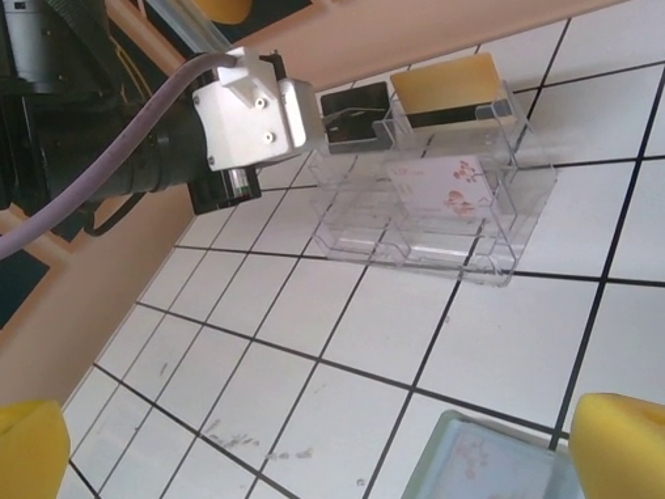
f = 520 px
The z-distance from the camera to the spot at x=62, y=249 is 72 centimetres.
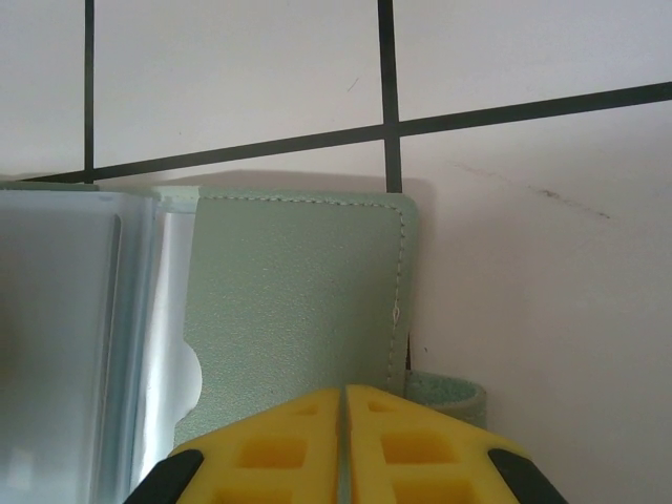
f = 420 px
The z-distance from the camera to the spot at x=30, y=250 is 12 centimetres.
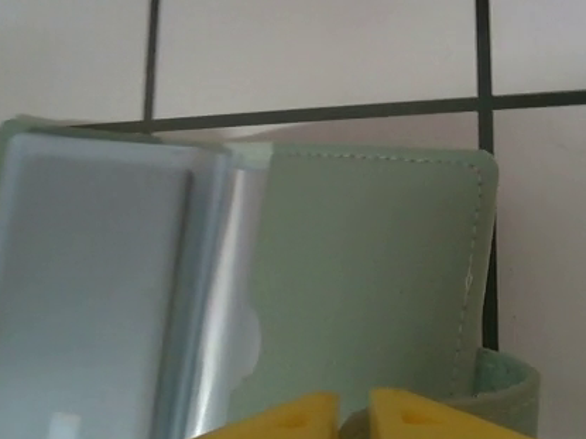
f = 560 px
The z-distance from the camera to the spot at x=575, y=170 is 13 centimetres.
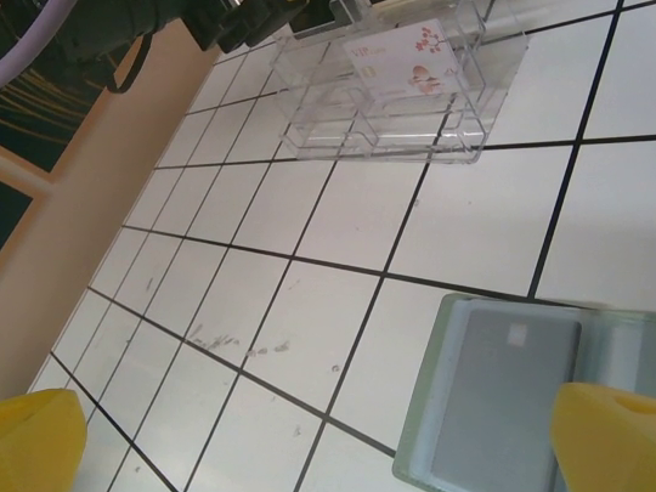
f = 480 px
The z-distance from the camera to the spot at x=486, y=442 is 23 centimetres.
